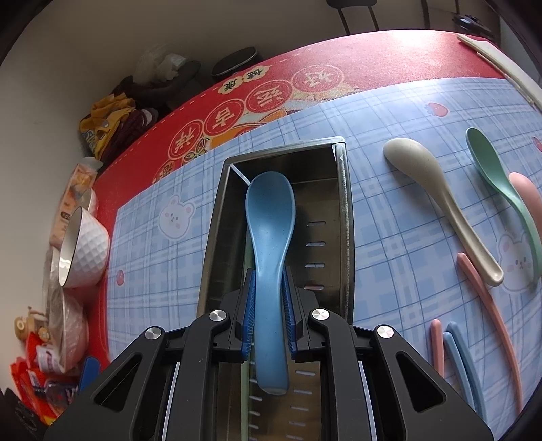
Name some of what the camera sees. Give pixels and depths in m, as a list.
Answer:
- checked mat (390,237): 0.130 m
- steel tray (346,210): 0.110 m
- blue spoon (269,234): 0.135 m
- pale green chopstick (245,400): 0.121 m

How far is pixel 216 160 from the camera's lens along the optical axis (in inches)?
9.21

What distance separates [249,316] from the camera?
0.086m

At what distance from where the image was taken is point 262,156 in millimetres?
153

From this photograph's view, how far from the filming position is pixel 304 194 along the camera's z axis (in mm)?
169

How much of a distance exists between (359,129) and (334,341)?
0.598ft

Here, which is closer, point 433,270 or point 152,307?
point 433,270

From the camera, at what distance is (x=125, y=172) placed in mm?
364

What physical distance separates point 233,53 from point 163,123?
722mm

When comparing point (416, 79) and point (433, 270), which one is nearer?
point (433, 270)

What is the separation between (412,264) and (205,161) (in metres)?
0.241

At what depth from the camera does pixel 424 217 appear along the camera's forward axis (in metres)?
0.122

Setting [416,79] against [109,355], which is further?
[109,355]

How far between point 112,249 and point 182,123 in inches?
9.86

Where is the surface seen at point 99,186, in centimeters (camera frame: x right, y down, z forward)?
(-46.8, -11.0, 43.9)

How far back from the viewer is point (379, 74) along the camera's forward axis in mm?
186

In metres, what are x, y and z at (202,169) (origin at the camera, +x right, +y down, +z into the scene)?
(-0.078, -0.068, 0.239)

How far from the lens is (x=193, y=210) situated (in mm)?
219
